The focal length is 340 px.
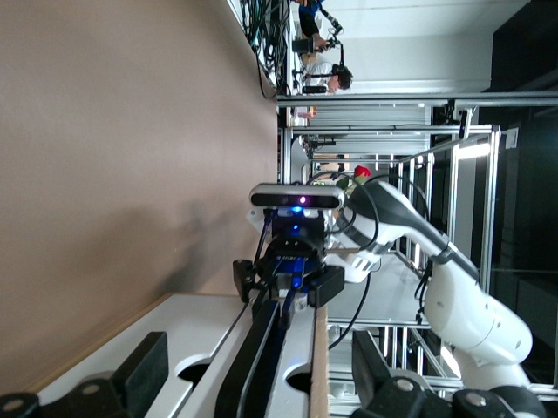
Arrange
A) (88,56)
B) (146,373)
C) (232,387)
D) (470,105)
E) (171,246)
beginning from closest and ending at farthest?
(146,373), (232,387), (88,56), (171,246), (470,105)

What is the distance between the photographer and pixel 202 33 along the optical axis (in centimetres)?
58.9

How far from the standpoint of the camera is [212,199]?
0.66 m

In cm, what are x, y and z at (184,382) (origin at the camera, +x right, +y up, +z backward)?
(-6.9, -12.1, -23.8)

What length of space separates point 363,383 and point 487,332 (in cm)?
55.6

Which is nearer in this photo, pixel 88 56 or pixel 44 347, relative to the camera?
pixel 44 347

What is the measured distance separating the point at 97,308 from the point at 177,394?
0.497ft

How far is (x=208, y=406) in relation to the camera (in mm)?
208

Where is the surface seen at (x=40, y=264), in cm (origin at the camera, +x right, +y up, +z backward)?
(-18.6, -4.0, -25.8)

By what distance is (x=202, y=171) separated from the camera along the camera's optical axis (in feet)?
2.00

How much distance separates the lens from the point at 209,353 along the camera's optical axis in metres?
0.28

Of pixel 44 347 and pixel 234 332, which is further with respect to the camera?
pixel 234 332

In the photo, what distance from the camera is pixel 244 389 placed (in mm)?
180

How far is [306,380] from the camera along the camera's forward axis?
23.8cm

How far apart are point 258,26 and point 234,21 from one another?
20.8 centimetres

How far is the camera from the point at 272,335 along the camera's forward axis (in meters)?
0.28

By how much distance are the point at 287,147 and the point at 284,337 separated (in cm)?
187.4
